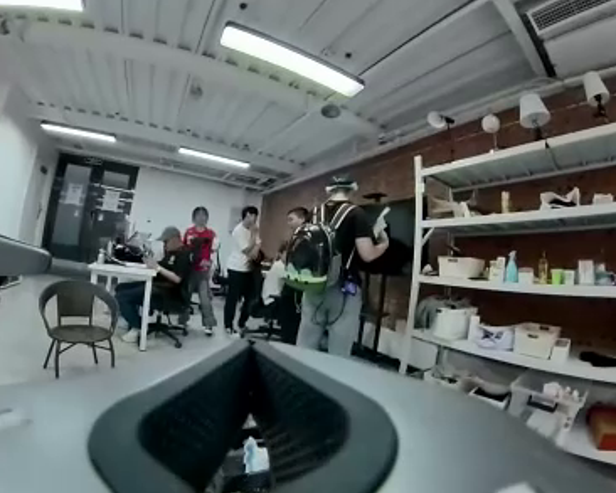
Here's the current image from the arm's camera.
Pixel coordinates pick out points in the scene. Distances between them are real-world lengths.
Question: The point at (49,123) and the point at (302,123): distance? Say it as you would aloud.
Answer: three hundred fifty-nine centimetres

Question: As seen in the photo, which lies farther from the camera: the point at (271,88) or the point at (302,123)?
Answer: the point at (302,123)

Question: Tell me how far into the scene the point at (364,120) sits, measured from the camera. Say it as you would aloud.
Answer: two hundred ninety-five centimetres

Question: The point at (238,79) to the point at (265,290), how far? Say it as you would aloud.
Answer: two hundred twenty-five centimetres

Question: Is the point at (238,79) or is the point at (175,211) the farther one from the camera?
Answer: the point at (175,211)

